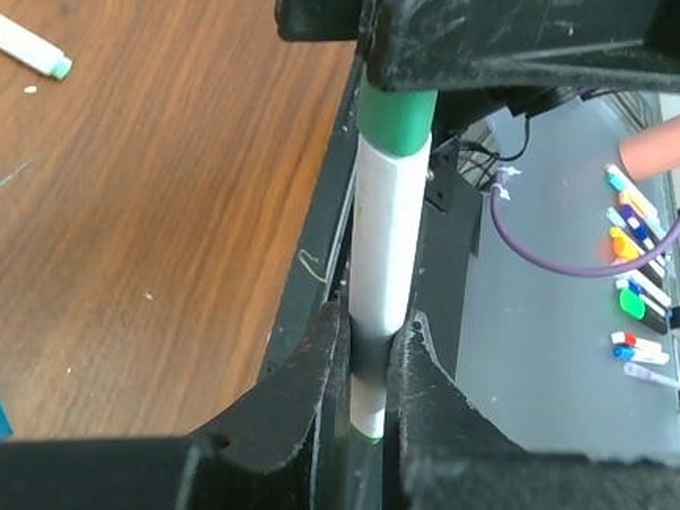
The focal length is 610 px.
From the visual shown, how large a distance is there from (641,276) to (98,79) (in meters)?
0.618

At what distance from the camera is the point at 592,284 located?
0.629 metres

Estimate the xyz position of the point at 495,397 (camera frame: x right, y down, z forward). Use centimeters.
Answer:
(11.8, 10.8, 46.2)

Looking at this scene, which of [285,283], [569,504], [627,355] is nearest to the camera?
[569,504]

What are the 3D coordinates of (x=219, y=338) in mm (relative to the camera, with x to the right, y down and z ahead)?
(-61, 42, 326)

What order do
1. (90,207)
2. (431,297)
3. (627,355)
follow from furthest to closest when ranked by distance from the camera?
(627,355) → (431,297) → (90,207)

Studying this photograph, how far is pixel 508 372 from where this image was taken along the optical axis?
48.2 centimetres

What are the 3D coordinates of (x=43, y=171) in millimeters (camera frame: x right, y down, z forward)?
(-134, -38, 290)

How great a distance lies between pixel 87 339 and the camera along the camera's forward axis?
283 mm

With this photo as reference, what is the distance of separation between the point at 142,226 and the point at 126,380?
7.5cm

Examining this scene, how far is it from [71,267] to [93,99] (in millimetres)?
89

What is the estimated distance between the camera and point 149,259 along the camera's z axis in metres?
0.313

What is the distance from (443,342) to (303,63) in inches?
8.72

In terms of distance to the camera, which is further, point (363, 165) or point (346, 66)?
point (346, 66)

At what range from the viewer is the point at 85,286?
0.289m

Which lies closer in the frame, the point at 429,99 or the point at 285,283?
the point at 429,99

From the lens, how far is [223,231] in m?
0.347

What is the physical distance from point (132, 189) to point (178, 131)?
0.047m

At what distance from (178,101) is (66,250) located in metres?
0.109

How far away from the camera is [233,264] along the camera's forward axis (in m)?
0.345

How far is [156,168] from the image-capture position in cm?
32.9

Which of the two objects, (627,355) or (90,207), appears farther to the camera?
(627,355)

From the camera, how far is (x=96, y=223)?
300mm
